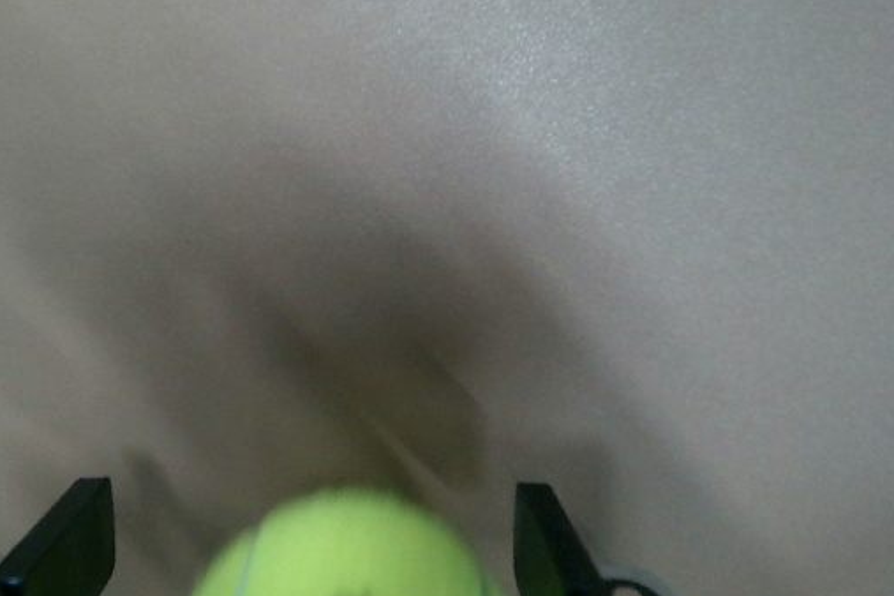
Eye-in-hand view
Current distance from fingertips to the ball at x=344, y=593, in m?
roughly 0.047 meters
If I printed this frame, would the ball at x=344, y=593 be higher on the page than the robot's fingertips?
no
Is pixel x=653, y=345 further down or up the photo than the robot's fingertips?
up
